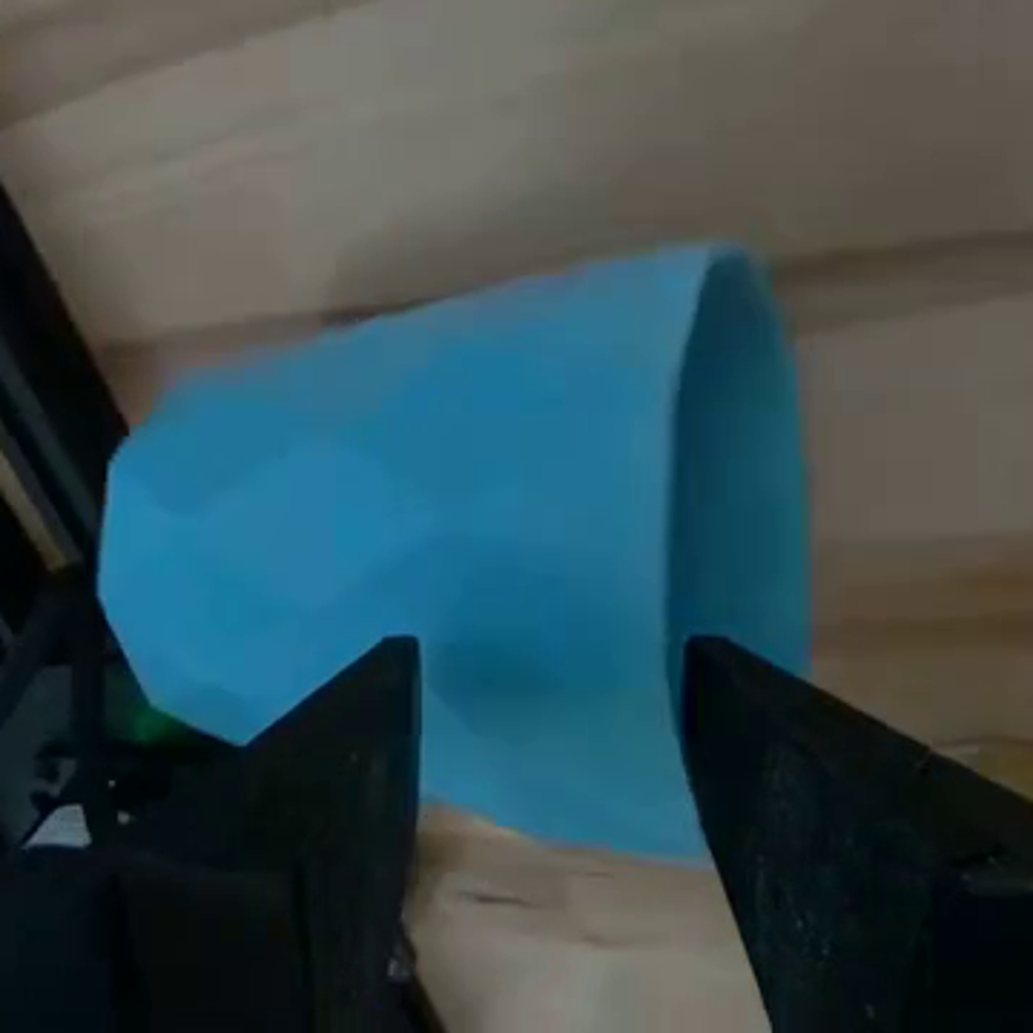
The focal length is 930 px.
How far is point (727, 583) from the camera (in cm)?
15.6
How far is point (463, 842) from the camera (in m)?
0.271
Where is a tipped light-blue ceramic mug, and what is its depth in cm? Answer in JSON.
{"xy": [474, 546], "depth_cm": 11.2}
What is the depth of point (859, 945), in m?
0.068
